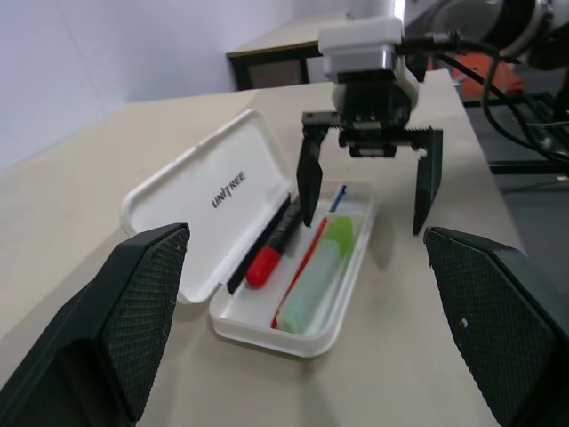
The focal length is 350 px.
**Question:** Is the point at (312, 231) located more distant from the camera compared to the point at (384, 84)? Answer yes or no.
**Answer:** Yes

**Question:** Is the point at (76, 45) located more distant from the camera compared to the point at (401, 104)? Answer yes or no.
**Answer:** Yes

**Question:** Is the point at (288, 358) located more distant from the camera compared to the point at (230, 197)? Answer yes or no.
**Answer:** No

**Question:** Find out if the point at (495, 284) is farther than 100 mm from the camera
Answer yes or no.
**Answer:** No

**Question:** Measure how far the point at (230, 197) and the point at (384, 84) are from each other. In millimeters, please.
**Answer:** 146 mm

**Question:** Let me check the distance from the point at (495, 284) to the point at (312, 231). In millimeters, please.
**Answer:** 244 mm

